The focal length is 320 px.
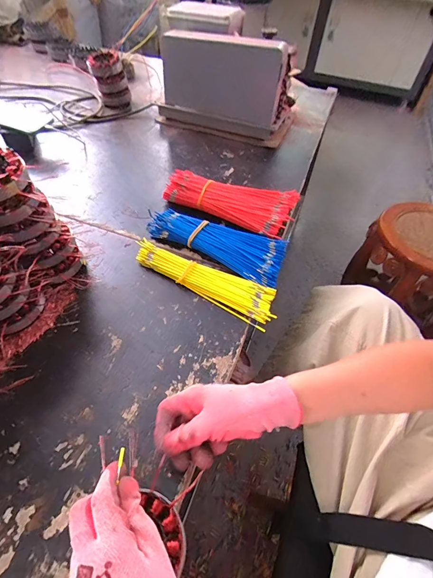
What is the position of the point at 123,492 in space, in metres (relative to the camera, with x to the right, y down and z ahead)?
(-0.079, 0.174, 0.270)

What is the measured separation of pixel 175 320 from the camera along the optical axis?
0.470 meters

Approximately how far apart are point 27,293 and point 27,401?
0.139 m

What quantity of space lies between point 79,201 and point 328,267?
39.78 inches

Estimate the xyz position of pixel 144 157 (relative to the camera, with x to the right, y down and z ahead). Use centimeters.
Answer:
(-17.3, -31.5, 75.8)

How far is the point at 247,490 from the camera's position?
2.644ft

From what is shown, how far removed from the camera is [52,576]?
0.287 m

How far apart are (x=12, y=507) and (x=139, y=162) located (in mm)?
665

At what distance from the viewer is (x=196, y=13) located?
0.767m

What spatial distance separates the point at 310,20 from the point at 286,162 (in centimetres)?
202.3

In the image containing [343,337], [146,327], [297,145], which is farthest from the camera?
[297,145]

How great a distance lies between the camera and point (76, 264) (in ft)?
1.648

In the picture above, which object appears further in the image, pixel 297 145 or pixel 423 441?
pixel 297 145

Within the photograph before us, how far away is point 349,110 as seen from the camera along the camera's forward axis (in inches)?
88.10

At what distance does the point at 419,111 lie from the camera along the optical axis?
1.897m

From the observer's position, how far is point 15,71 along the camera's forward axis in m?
1.016

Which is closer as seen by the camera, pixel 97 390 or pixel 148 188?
pixel 97 390

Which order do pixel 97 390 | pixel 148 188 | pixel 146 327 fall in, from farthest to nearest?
1. pixel 148 188
2. pixel 146 327
3. pixel 97 390

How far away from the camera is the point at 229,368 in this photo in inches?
16.58

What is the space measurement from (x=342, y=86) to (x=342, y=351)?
7.907 feet

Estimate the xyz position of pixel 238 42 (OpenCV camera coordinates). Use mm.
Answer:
(48, -543, 699)

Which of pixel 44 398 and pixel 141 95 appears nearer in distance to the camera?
pixel 44 398

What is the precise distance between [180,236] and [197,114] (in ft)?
1.478
